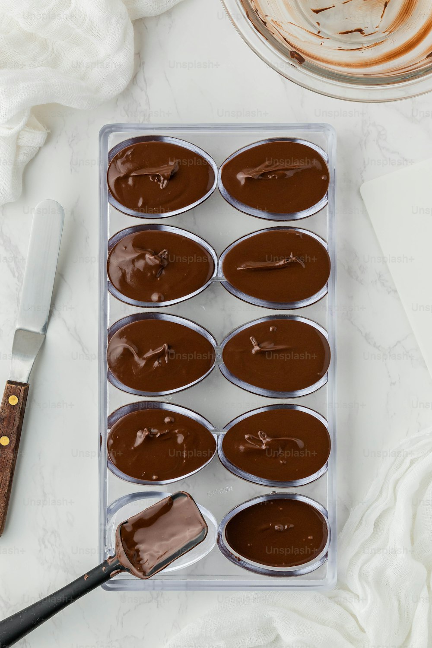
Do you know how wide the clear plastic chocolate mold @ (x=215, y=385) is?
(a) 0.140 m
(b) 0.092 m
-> a
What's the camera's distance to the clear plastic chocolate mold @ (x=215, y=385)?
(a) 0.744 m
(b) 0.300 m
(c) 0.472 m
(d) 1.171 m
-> c
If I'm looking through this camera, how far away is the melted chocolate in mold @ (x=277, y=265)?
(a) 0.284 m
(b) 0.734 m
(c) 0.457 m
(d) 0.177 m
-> c
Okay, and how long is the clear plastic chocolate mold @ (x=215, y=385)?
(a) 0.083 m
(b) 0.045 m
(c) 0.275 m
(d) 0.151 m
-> c
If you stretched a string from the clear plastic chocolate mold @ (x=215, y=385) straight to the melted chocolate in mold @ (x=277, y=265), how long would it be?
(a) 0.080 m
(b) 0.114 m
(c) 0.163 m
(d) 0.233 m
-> a
